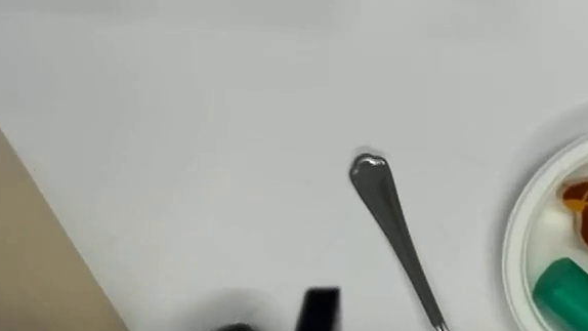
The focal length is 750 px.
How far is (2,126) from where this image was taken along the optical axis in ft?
1.37

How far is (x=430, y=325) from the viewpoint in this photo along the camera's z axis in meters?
0.43

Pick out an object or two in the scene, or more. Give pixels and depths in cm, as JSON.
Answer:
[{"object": "white plate", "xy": [521, 270], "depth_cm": 41.2}]

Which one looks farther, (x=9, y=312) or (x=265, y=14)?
(x=265, y=14)

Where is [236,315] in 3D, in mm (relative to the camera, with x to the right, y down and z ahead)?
(-32, 86, 431)

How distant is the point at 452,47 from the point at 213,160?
0.469 ft

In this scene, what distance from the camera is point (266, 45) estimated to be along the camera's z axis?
1.340ft

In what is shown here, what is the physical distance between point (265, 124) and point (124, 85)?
75 mm

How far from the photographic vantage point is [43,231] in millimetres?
397

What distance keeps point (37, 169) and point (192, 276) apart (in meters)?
0.10

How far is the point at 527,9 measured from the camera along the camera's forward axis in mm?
402

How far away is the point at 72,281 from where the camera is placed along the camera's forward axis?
0.40 m

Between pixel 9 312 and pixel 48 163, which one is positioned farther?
pixel 48 163

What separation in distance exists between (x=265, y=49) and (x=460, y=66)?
0.344 feet

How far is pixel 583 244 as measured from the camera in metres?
0.42

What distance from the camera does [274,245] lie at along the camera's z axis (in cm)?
42.5

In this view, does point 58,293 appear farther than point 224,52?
No

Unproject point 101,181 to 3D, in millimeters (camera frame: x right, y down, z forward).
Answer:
(-101, 10, 421)
